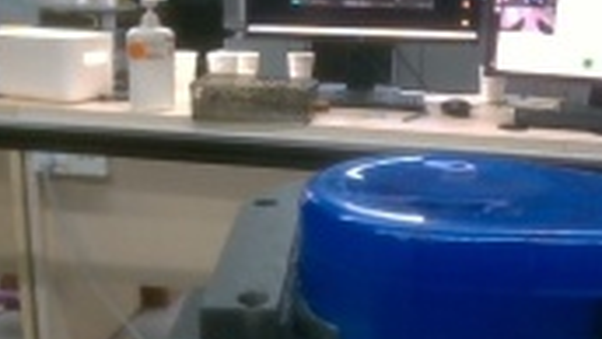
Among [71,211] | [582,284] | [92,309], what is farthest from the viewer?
[92,309]

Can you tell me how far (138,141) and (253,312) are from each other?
114.7cm

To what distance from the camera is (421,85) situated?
2032 mm

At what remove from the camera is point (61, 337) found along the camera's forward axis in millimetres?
1905

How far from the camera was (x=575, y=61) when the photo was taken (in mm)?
1739

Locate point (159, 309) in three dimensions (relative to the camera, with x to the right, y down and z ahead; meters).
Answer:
(-0.419, 0.421, 2.309)

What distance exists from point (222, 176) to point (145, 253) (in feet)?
0.887

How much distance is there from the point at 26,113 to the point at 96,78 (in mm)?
385

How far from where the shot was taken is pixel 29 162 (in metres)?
1.742

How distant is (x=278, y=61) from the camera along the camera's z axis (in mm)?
2040

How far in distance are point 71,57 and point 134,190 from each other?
317 mm

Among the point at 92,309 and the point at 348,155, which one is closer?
the point at 348,155

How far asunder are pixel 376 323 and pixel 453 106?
5.648ft

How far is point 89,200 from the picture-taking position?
1764 millimetres

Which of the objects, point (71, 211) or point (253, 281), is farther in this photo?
point (71, 211)

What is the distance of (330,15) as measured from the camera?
191.4 cm

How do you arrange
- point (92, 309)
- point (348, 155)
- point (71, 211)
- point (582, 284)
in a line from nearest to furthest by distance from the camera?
point (582, 284)
point (348, 155)
point (71, 211)
point (92, 309)

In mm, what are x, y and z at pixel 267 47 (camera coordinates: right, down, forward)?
(-84, -324, 2042)

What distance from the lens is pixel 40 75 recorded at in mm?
1708

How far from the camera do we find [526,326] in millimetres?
77

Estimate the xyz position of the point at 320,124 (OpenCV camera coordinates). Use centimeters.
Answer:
(4.1, -8.9, 150.4)

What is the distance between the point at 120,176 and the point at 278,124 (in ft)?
1.400
